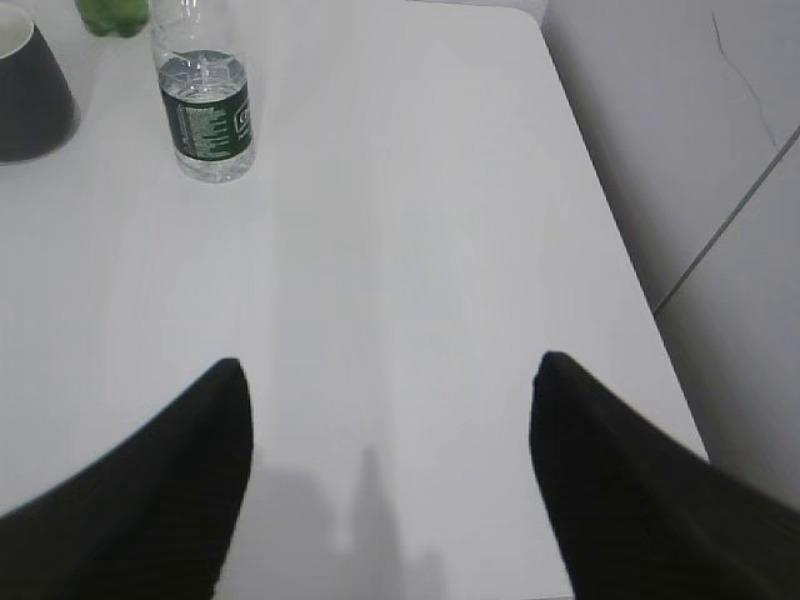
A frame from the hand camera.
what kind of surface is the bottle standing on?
It's standing on a plain, smooth white tabletop.
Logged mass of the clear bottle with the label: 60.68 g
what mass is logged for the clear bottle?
The clear bottle's logged mass is 60.68 g.
Tell me if the cestbon @ (206, 106) is further right than the fingers. Write 1 for yes and 0 for no.
0
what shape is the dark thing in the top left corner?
It's round with sides that taper, like a cup.
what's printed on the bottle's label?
white text on dark green
